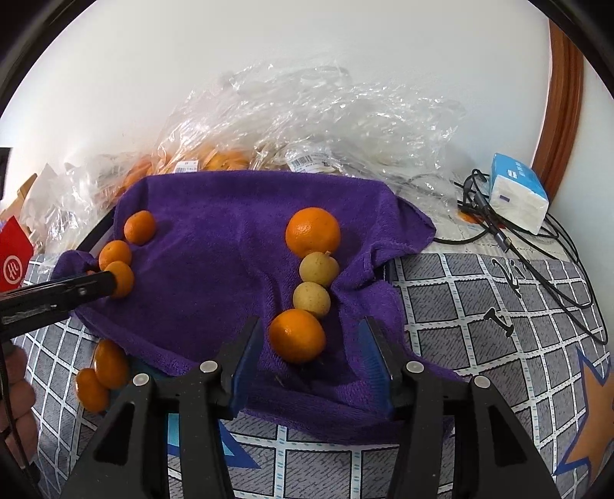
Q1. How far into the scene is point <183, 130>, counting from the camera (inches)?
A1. That's 11.3 in.

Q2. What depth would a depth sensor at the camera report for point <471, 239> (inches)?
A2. About 8.1 in.

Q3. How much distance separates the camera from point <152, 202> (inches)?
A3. That's 10.4 in.

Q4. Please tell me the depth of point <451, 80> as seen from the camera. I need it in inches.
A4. Looks like 9.5 in.

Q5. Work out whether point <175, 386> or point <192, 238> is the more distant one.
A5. Point <192, 238> is farther.

